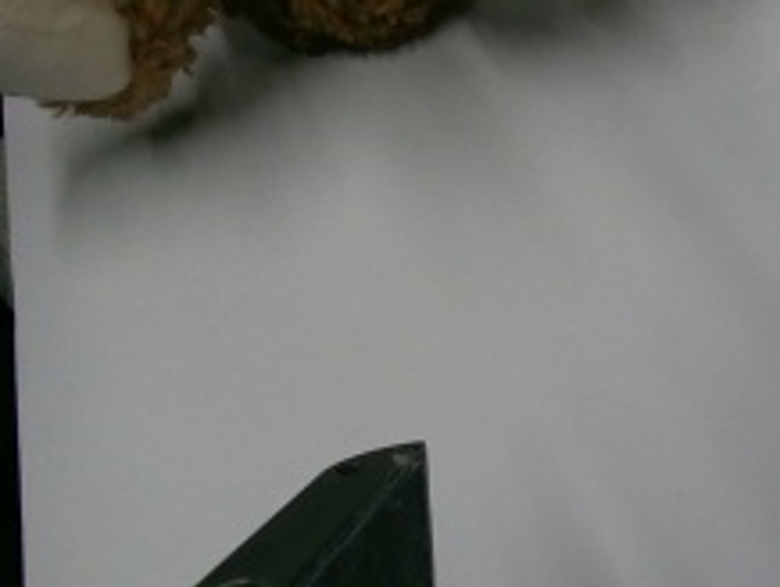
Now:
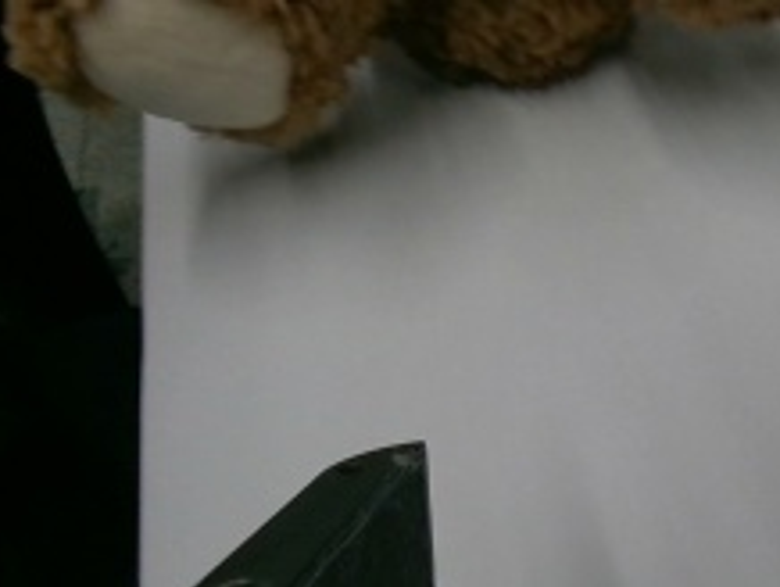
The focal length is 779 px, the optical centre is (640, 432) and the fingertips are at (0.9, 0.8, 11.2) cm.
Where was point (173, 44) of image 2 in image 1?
[3, 11]
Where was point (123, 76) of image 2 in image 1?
out of view
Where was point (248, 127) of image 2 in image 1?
[97, 98]
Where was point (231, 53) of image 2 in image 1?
[63, 17]
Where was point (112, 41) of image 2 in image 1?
out of view
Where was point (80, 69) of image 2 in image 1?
out of view
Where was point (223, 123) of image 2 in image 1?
[70, 95]
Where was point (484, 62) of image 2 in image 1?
[329, 25]
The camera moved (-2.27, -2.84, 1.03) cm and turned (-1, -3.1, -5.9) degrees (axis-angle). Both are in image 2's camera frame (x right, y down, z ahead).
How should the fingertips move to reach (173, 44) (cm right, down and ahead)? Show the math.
Same point in image 1: (3, 11)
Lens distortion: small
With the camera's turn undone = (3, 11) rotated by (1, 3.1, 5.9) degrees = (109, -49)
Disparity in y = -49 − 44 = -93 px
Pixels from centre = -49 − 432 = -481 px
Depth = (focal length × move down − pixels from centre × move ahead) ÷ disparity = (779 × (-2.84) − (-481) × 1.03) ÷ (-93) = (-2212.36 − (-495.43)) ÷ (-93) = -1716.93 ÷ (-93) = 18.5 cm
Right of the camera = (x − centre x) × depth ÷ focal length = (173 − 640) × 18.5 ÷ 779 = -11.1 cm
Down from the camera = (y − centre y) × depth ÷ focal length = (44 − 432) × 18.5 ÷ 779 = -9.2 cm
From the fingertips = (right, down, depth) − fingertips = (-11.1, -9.2, 18.5) − (0.9, 0.8, 11.2) = (-12.0, -10.0, 7.3) cm
If I closed now, would that point be between the fingertips? no
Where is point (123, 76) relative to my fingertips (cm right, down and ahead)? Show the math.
Same point in image 1: out of view, so can't triangulate
Estimated depth ≈ 19.3 cm
Right of the camera ≈ -13.0 cm
Down from the camera ≈ -8.9 cm
From the fingertips = (right, down, depth) − fingertips = (-13.0, -8.9, 19.3) − (0.9, 0.8, 11.2) = (-13.9, -9.7, 8.1) cm
If I closed now, would that point be between the fingertips? no
